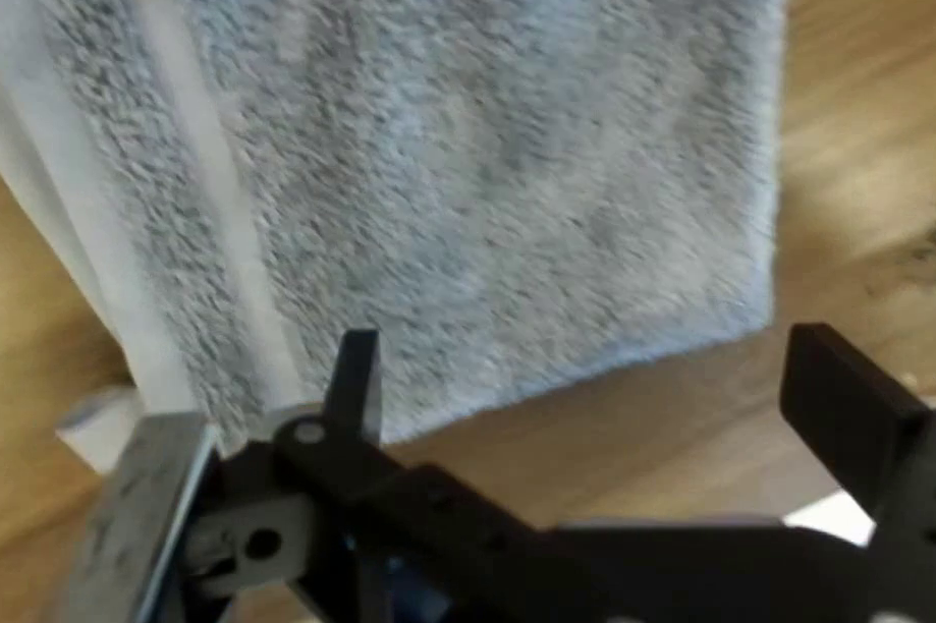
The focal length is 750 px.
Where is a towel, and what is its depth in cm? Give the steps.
Position in the image: (399, 118)
Endpoints: (49, 178), (775, 178)
Apparent size = 775 - 49 = 726 px
Actual size ~ 18.3 cm
Distance from the camera = focal length * actual size / apparent size = 750 * 18.3 / 726 = 18.9 cm
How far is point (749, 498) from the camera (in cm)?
27.6
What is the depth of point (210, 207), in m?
0.180
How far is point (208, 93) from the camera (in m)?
0.168
